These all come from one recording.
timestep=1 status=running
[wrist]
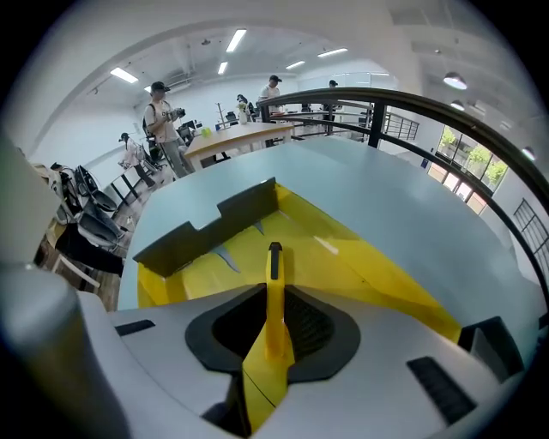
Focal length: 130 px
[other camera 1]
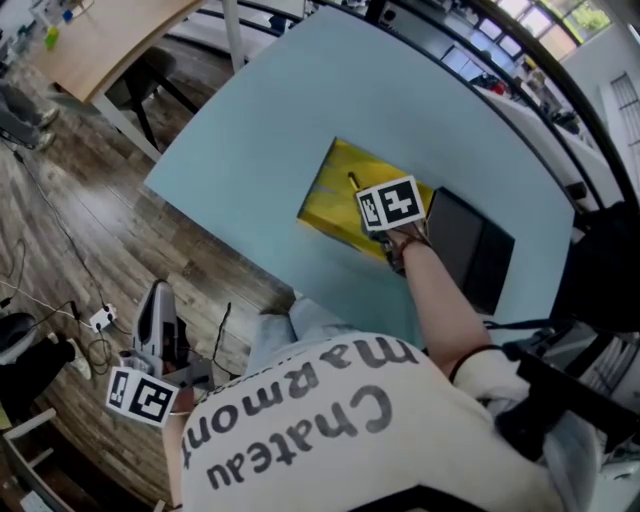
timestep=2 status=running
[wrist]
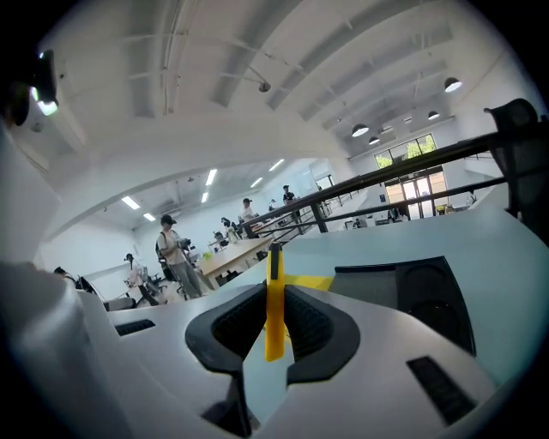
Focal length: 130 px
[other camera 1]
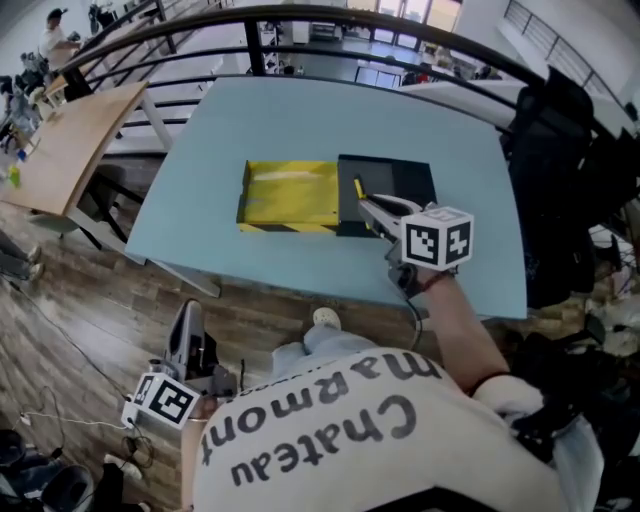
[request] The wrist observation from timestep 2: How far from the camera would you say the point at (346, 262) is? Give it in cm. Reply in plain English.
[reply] Looks like 43.2 cm.
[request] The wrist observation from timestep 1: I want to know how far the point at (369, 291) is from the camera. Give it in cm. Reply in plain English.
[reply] It's roughly 10.5 cm from the lens.
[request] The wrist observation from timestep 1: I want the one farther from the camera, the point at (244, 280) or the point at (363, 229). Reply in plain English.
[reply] The point at (363, 229) is the more distant one.
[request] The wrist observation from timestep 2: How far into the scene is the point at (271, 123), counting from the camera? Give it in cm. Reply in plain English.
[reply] Looks like 302.0 cm.
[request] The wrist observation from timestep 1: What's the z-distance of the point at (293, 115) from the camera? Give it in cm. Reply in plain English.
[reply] Maybe 165.0 cm.
